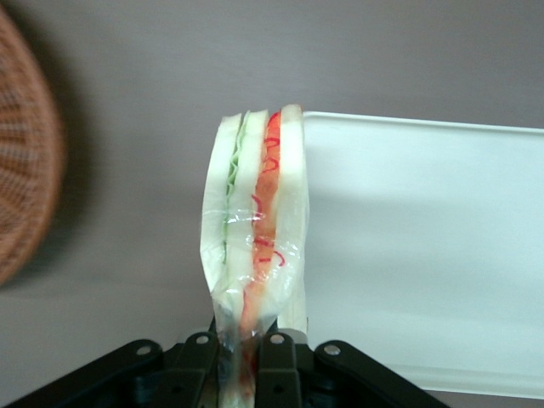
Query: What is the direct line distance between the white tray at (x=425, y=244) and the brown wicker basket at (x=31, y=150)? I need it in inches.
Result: Close to 14.4 in.
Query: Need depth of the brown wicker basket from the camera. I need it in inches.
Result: It's roughly 11.2 in from the lens.
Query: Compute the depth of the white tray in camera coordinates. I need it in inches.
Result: It's roughly 12.2 in from the lens.
